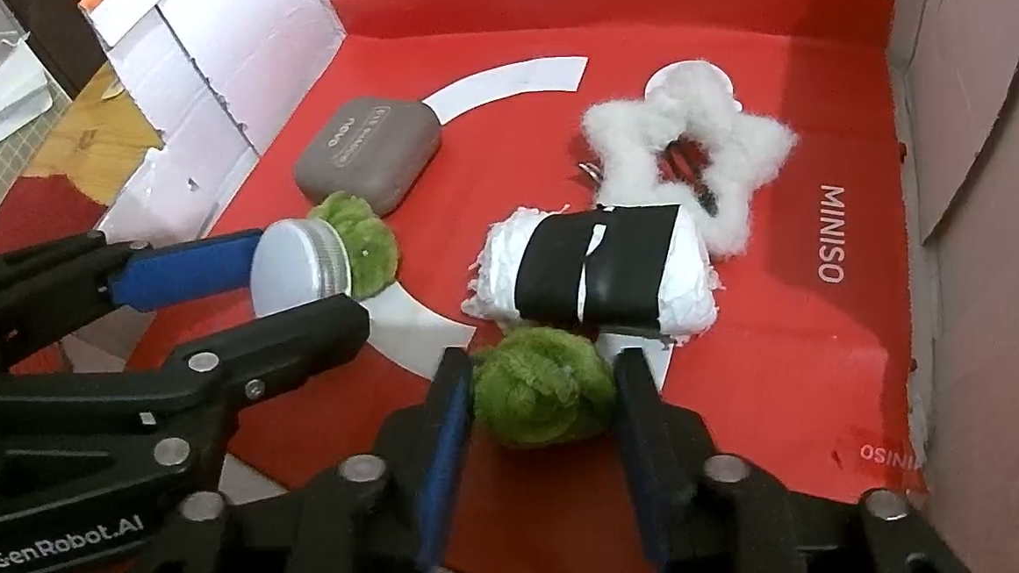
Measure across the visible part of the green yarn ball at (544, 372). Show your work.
Physical span ≈ 2.5 cm
Endpoints: (544, 327), (544, 446)
Span in pixels = 446 − 327 = 119 px
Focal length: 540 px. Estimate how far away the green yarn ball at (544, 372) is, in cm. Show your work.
Depth = focal length × physical span / span in pixels = 540 × 2.5 / 119 = 11.3 cm
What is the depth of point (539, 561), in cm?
10.7
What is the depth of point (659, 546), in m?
0.068
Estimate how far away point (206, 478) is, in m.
0.076
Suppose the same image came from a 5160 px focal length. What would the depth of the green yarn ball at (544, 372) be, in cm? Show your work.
Depth = focal length × physical span / span in pixels = 5160 × 2.5 / 119 = 108.4 cm
